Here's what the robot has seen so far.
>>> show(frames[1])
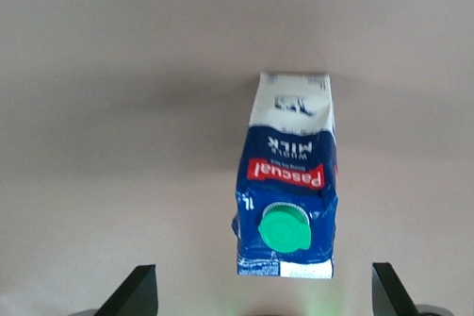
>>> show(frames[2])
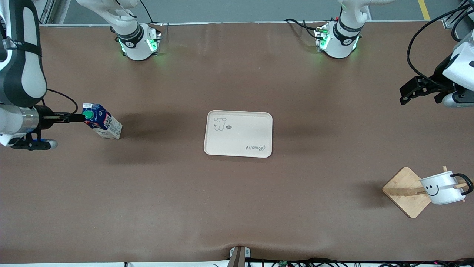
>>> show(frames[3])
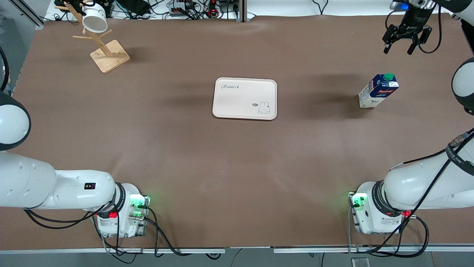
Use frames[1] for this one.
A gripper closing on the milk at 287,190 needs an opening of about 7.2 cm.
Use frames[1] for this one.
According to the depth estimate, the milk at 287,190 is 25.0 cm from the camera.
